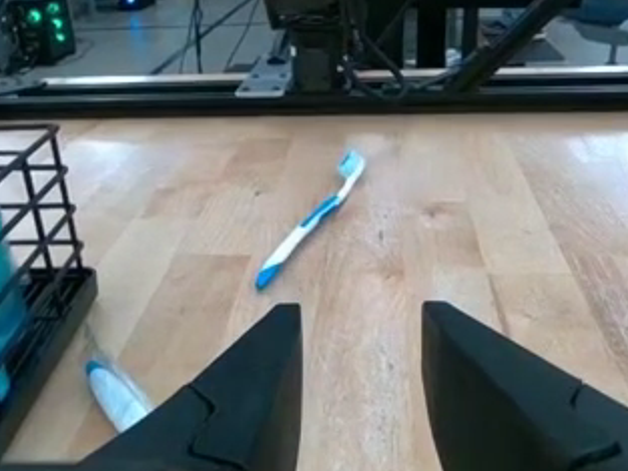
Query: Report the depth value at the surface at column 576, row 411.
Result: 7 cm
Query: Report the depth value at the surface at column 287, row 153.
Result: 56 cm
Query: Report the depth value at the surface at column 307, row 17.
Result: 64 cm
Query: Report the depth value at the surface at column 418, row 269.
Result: 38 cm
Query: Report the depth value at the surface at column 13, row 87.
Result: 74 cm
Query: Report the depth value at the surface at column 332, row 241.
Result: 41 cm
